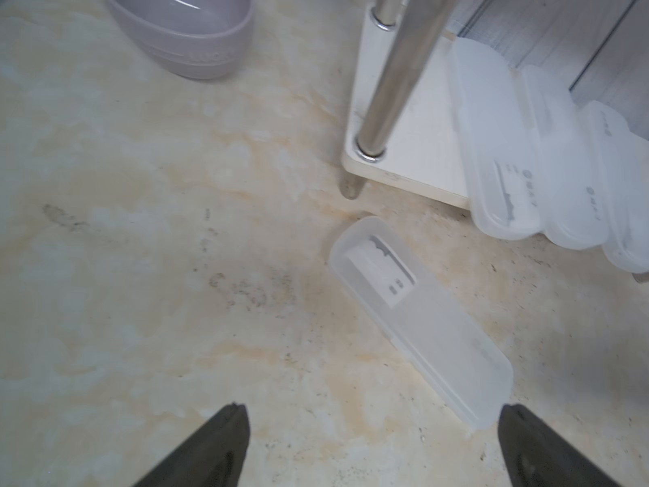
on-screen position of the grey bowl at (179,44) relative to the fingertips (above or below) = Above
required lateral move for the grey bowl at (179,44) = Left
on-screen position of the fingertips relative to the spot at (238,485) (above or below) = Above
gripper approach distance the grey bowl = 0.229 m
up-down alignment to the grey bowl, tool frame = Up by 0.136 m
